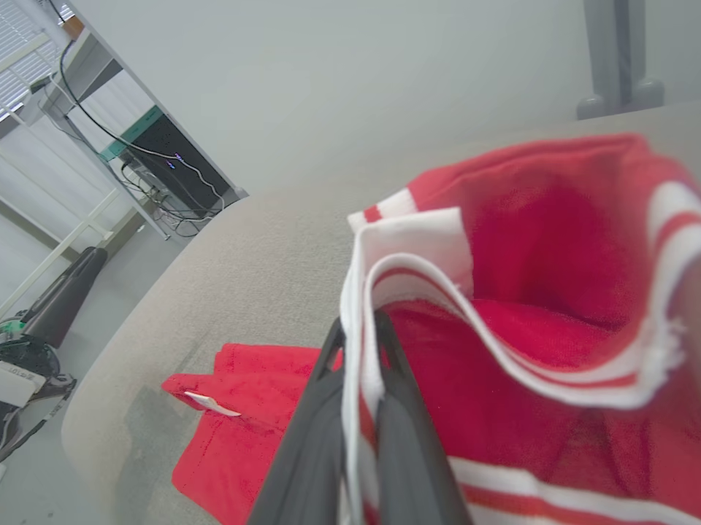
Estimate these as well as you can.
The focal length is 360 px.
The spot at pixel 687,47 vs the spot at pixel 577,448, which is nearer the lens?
the spot at pixel 577,448
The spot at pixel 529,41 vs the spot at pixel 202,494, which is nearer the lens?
the spot at pixel 202,494
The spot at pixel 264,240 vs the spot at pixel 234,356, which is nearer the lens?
the spot at pixel 234,356
